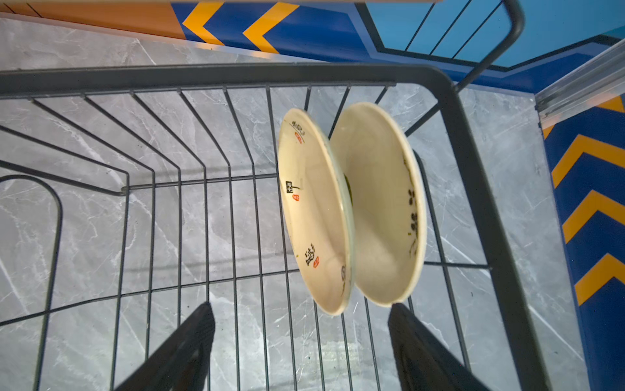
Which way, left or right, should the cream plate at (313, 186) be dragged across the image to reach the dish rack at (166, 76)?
Left
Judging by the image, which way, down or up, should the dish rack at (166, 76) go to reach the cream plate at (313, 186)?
Down
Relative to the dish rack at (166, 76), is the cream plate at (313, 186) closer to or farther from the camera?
Farther
